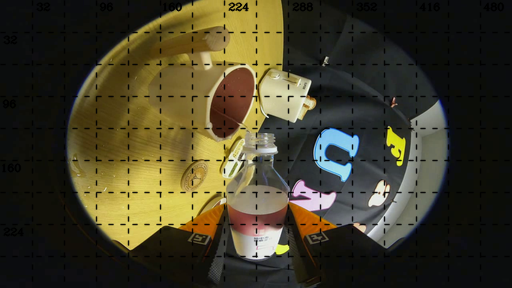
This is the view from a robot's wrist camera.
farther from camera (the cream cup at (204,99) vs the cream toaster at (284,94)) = cream toaster
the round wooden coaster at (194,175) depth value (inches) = 9.8
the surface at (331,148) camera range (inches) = 27.6
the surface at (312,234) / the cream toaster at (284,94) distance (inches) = 16.1
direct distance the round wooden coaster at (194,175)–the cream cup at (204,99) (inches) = 9.1
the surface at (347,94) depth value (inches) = 29.5
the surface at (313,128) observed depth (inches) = 28.8
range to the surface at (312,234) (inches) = 2.8
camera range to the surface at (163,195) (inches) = 6.9
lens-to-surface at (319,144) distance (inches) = 28.0
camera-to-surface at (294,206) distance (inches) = 4.9
